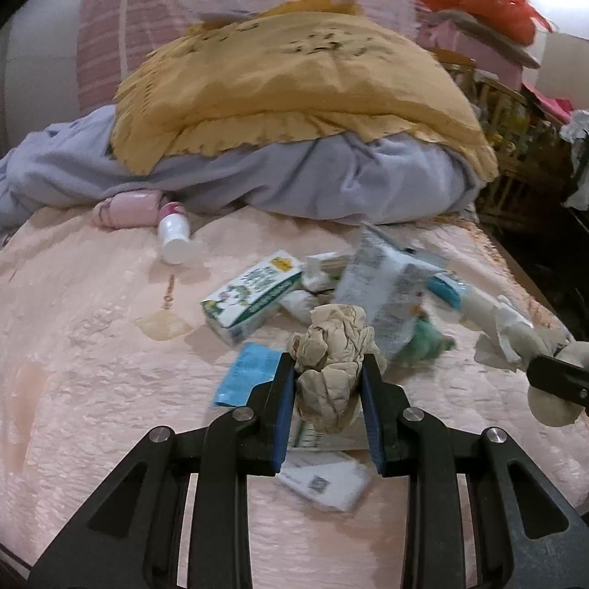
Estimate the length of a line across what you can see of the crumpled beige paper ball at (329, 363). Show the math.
Actual size ≈ 3.2 cm
Endpoints: (292, 339), (358, 382)
Size in pixels = sqrt((358 - 292)^2 + (382 - 339)^2) = 79 px
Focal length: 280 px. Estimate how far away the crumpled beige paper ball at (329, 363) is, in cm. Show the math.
Distance from the camera = focal length * actual size / size in pixels = 280 * 3.2 / 79 = 11.3 cm
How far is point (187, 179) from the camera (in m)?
0.363
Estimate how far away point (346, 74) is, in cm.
30.5
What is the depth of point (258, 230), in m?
0.388
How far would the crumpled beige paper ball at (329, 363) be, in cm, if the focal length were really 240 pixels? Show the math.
Distance from the camera = focal length * actual size / size in pixels = 240 * 3.2 / 79 = 9.7 cm
